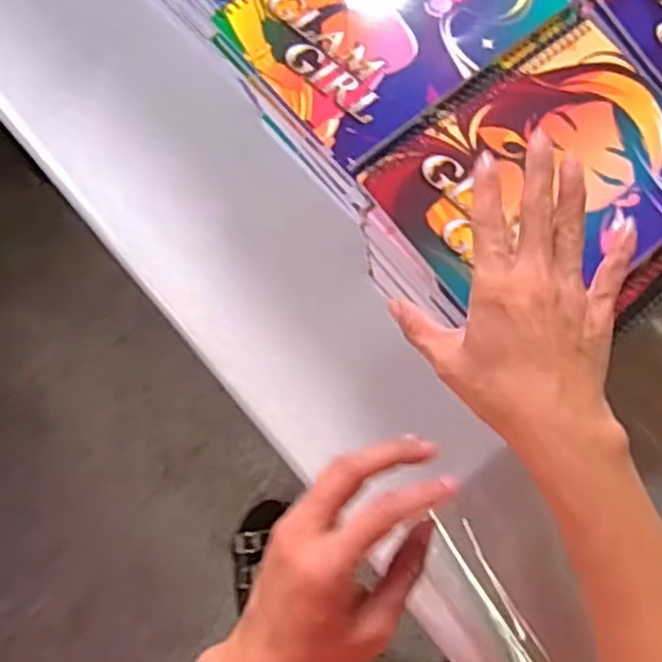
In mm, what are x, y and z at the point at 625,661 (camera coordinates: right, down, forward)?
(128, 138, 317)

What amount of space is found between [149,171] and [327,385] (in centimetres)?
21.5

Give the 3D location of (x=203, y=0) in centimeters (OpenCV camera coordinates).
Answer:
(-8.4, -22.9, 49.7)

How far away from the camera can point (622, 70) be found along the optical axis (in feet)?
1.446

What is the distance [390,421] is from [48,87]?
377mm

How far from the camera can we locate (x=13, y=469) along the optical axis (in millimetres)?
1340

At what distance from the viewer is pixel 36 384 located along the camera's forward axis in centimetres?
136.8

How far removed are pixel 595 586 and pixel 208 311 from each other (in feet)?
1.078

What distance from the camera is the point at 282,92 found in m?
0.465

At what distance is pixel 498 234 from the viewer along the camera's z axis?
14.55 inches

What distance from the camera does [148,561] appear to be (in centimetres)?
129.0

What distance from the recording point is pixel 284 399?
0.533 meters

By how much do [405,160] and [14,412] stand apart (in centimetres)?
109.1

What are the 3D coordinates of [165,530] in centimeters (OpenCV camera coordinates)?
(-24.3, 30.1, 129.6)

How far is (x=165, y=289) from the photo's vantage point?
562mm

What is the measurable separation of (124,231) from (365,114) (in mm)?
218

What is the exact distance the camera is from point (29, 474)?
4.373 feet
